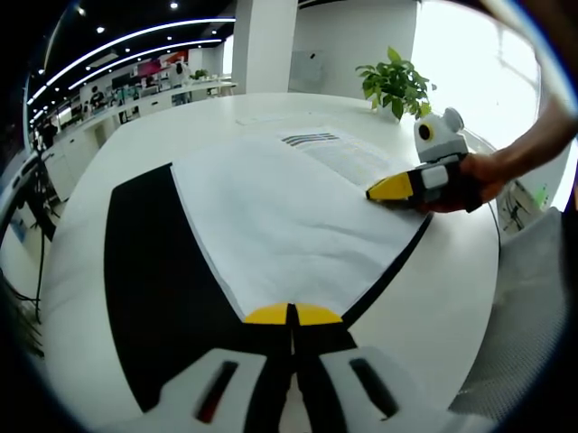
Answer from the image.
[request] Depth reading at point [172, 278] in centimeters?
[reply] 12.4 centimeters
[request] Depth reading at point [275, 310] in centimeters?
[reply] 9.1 centimeters
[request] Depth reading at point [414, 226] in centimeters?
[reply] 18.5 centimeters
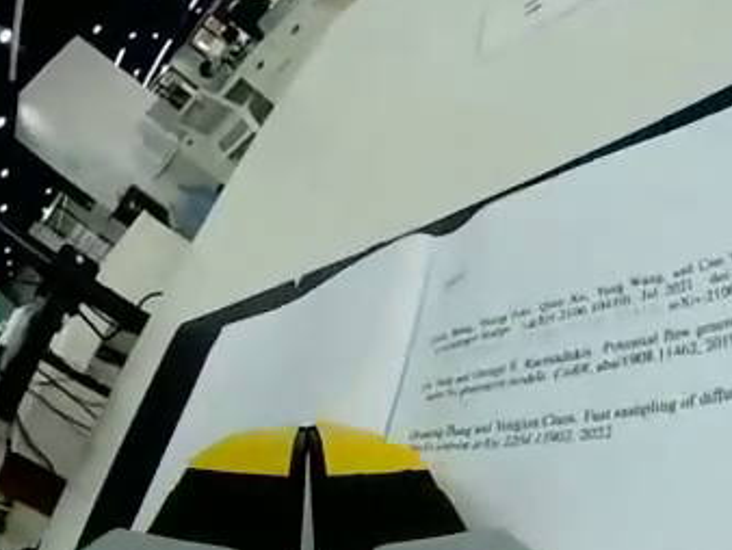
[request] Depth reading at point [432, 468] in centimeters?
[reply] 11.1 centimeters
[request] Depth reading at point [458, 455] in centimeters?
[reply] 10.6 centimeters
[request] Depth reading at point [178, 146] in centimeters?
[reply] 341.4 centimeters
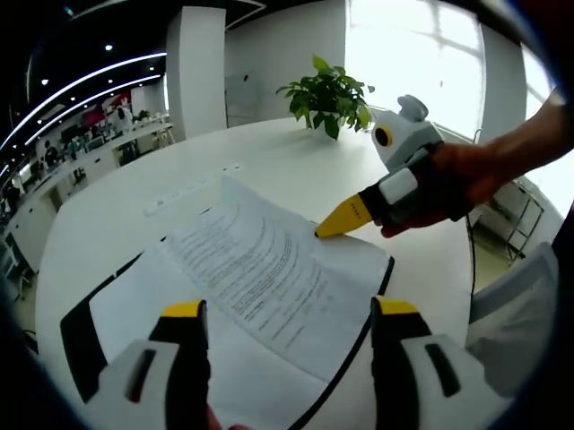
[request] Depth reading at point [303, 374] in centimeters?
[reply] 12.6 centimeters
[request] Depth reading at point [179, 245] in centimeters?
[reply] 24.7 centimeters
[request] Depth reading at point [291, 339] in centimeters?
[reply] 15.5 centimeters
